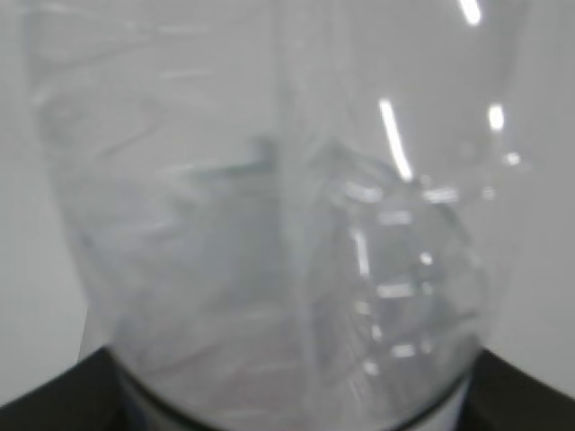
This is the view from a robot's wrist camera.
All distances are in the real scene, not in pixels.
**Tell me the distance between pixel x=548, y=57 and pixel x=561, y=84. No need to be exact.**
That's roughly 3 cm.

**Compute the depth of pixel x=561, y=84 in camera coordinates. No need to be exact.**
About 37 cm from the camera.

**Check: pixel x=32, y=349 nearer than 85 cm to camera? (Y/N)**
Y

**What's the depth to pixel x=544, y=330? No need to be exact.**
Its depth is about 35 cm.

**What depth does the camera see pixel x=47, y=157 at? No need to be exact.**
I'd say 38 cm.

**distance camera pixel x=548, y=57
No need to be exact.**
Somewhere near 38 cm.

